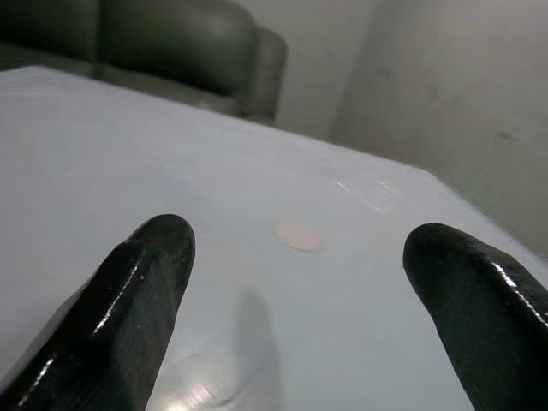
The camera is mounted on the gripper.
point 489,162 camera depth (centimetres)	83.0
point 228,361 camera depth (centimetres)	16.2
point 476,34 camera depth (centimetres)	91.1
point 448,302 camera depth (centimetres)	8.1
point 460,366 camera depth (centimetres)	7.7
